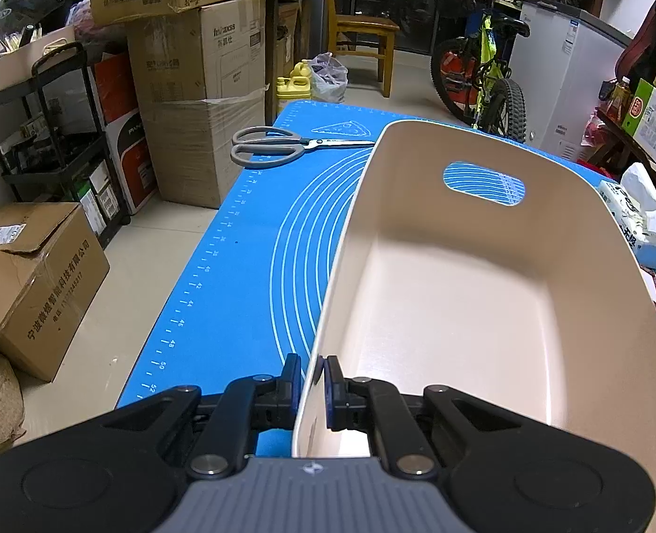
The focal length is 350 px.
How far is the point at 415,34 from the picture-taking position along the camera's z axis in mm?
2540

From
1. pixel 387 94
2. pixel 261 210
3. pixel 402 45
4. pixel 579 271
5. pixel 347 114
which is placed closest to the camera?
pixel 579 271

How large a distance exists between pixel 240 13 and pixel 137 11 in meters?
0.311

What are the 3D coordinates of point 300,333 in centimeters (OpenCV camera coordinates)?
(-2.1, 5.1, 26.3)

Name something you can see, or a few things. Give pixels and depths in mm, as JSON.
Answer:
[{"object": "mat", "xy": [243, 254], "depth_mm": 315}, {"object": "bin", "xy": [478, 301], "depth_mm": 296}]

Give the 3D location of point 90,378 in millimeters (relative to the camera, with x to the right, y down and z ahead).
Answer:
(-540, 252, 639)

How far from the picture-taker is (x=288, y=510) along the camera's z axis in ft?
0.144

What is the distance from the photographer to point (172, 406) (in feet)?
0.239

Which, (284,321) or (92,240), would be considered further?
(92,240)

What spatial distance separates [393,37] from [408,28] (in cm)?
134.2

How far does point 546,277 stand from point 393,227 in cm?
16.3

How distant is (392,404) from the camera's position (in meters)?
0.086

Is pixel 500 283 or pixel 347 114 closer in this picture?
pixel 500 283

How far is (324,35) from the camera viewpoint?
1.614 metres

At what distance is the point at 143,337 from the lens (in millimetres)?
733

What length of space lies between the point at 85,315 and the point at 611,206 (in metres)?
1.123

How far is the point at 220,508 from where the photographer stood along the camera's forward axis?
0.141 feet

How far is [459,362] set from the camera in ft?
0.830
